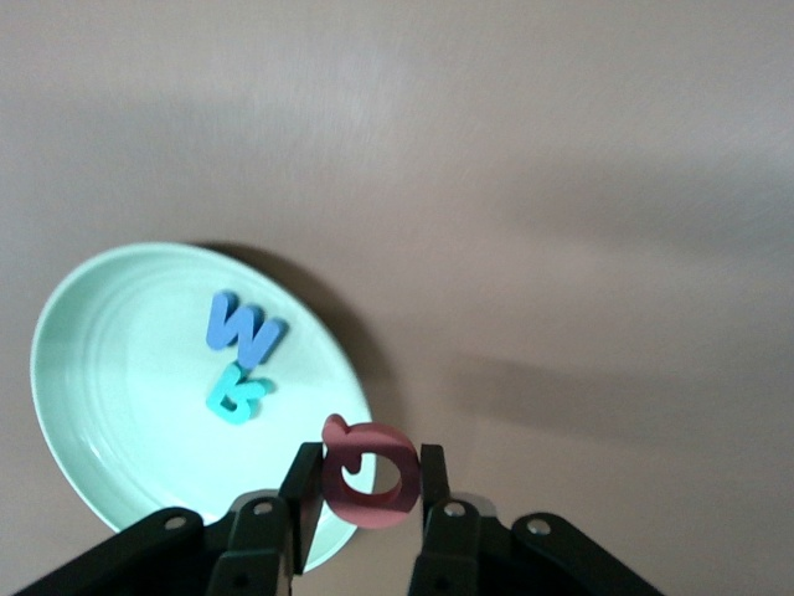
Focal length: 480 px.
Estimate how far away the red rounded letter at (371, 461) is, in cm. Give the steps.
Real span: about 3.5 cm
Opposite edges: (370, 528), (373, 423)
Span in the image = sqrt((373 - 370)^2 + (528 - 423)^2) = 105 px
Depth = focal length * real span / span in the image = 480 * 3.5 / 105 = 16.0 cm
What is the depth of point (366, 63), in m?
0.21
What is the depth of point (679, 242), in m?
0.20
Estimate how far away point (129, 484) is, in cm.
29.3
